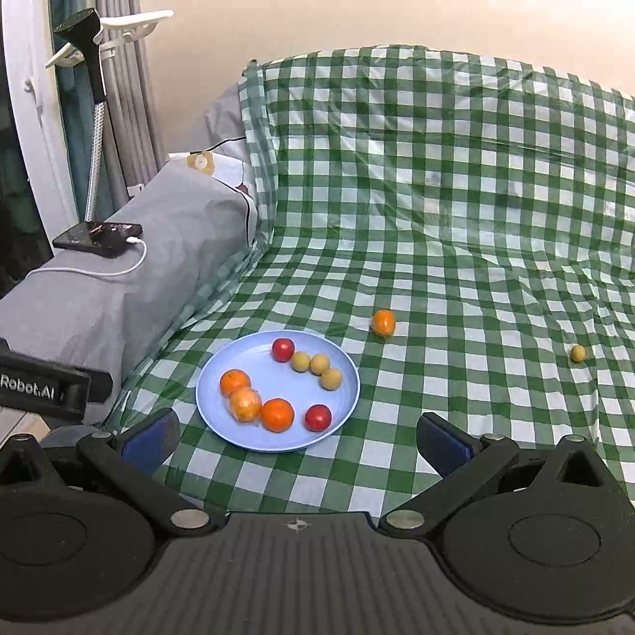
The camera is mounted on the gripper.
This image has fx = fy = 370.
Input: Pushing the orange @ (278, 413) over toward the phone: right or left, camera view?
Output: left
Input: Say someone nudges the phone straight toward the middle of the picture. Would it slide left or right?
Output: right
